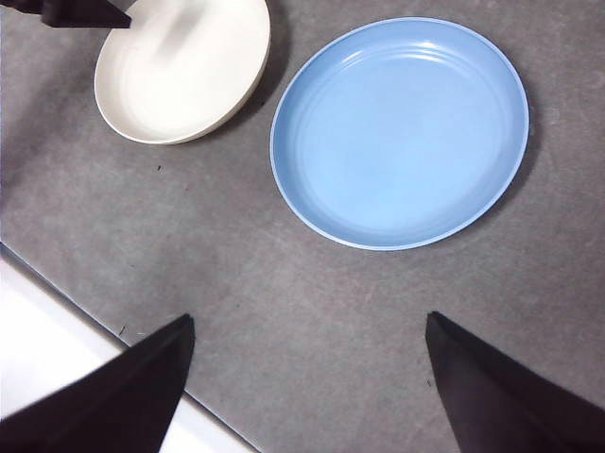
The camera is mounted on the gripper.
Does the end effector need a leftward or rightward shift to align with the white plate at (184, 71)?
Left
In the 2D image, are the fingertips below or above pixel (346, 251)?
Below
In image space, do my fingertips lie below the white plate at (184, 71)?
Yes
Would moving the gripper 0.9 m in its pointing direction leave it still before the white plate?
No
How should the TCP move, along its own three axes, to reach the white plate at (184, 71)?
Left 0.128 m, then up 0.061 m, then forward 0.362 m
